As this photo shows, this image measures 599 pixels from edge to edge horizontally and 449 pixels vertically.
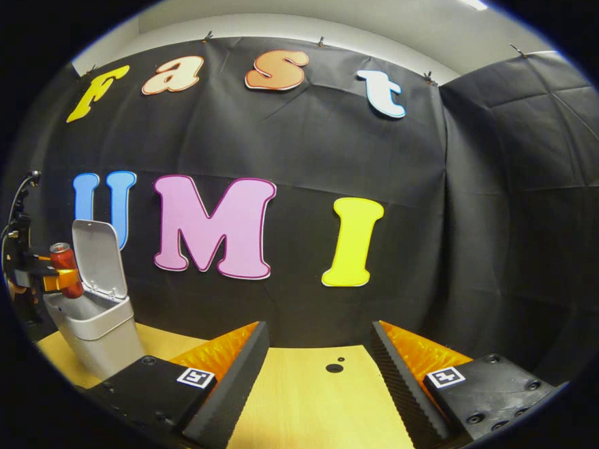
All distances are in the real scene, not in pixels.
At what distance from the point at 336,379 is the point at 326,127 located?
840 millimetres

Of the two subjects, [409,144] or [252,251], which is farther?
[409,144]

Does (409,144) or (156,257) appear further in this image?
(409,144)

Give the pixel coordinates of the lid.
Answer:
(99, 259)

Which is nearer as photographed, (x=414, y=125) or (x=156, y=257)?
(x=156, y=257)

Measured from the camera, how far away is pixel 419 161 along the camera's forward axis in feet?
2.157

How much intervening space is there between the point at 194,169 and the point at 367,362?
0.845 meters

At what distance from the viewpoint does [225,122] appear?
549 millimetres

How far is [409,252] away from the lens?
0.666m

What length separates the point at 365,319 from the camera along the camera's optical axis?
65.7 centimetres

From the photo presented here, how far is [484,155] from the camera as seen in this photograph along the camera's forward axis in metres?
0.558

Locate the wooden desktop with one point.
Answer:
(303,415)

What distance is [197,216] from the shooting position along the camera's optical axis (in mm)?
543

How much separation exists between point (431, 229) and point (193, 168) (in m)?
0.806

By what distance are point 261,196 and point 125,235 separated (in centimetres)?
45.5

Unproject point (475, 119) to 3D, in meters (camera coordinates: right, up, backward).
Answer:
(0.719, 0.508, -0.570)

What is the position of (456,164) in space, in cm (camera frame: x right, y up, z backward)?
(60.1, 27.0, -64.8)

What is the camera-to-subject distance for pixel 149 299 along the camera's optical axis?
0.546 metres

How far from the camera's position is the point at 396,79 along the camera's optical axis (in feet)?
2.183
